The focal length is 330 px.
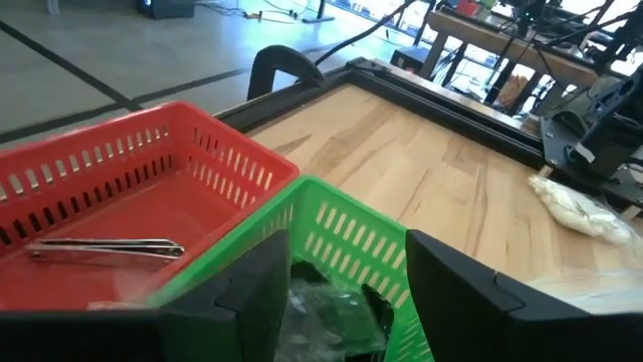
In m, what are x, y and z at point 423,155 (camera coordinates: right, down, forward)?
(0.122, -0.035, 0.398)

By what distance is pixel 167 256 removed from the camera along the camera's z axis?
19.4 cm

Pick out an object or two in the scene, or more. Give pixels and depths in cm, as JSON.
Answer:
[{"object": "dark crinkly packet", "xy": [327, 314], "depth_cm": 16.5}, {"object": "white packet", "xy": [574, 205], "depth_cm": 34.4}]

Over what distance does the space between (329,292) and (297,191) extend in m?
0.06

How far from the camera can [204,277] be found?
5.73 inches

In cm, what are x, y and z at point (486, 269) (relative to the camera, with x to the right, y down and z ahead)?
(3.8, 2.0, 7.5)

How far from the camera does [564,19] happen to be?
2.11 meters

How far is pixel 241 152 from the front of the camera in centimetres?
23.0

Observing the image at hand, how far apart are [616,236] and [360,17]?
15.989 feet

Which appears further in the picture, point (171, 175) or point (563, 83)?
point (563, 83)

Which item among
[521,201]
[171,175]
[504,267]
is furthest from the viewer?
[521,201]

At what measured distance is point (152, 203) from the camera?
23.1 centimetres

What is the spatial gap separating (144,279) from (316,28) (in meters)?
4.55

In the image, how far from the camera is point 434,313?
0.08 m

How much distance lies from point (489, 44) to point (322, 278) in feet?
5.42

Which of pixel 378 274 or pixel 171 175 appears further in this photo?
pixel 171 175

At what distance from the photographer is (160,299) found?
12.7cm

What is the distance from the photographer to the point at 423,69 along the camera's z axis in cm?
173.1
